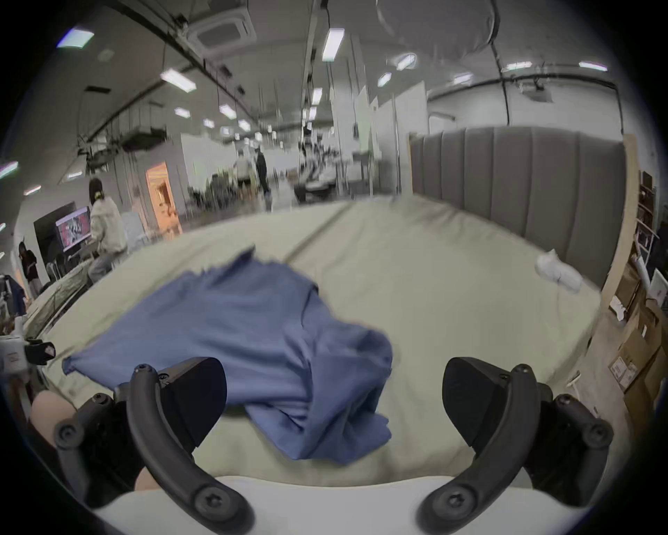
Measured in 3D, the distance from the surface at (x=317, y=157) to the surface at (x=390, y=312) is 409.8 cm.
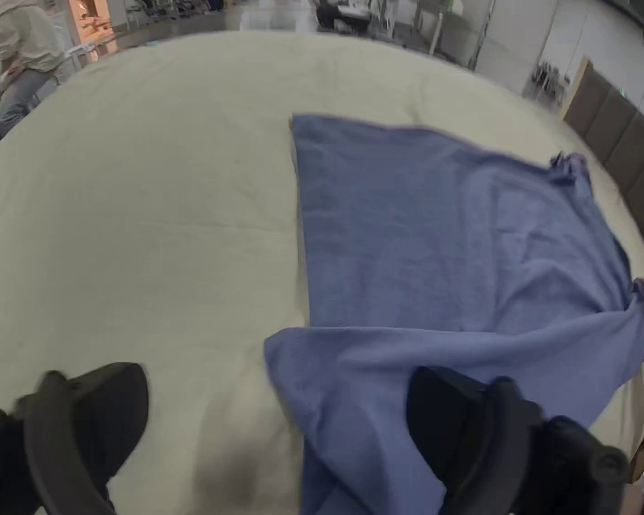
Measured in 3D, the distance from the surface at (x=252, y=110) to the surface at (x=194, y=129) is 7.2 cm.
